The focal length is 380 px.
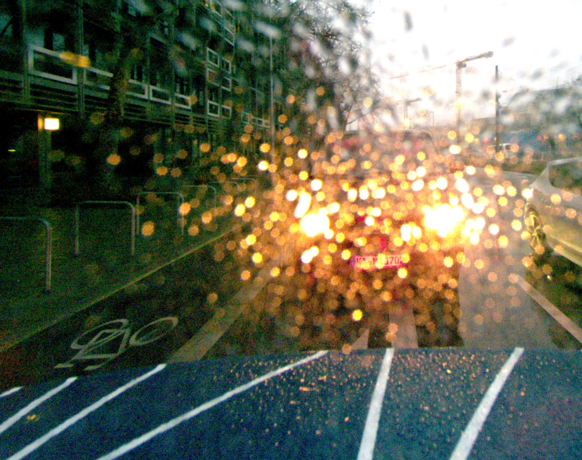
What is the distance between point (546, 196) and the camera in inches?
181

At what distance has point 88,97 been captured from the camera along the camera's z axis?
1869 cm

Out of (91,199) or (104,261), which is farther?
(91,199)

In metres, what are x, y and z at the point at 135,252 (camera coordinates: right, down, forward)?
(-2.46, 0.29, 7.60)

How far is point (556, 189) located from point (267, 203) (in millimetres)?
10631

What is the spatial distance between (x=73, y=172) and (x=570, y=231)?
25.6 metres

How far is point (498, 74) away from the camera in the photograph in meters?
31.5

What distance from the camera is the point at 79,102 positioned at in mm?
18221

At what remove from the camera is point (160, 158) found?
26532mm

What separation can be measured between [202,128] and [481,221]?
80.6 feet

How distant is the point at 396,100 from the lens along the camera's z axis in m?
57.8

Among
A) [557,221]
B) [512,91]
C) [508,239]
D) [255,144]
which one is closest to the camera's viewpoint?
[557,221]

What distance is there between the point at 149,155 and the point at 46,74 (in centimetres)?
826

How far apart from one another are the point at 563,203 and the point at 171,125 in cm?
2422

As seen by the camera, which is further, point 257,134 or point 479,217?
point 257,134

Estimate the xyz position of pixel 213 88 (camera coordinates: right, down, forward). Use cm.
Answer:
(-626, -1202, 3337)

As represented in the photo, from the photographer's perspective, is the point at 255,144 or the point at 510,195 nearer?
the point at 510,195

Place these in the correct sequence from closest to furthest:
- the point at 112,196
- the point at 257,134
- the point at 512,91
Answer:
the point at 112,196 < the point at 512,91 < the point at 257,134

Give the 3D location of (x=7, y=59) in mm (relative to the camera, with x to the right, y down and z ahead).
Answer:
(-10068, -6481, 16390)

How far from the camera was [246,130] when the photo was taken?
3869cm

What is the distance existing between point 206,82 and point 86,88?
35.9ft

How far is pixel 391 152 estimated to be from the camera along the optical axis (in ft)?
17.9

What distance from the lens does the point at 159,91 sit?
23.7m
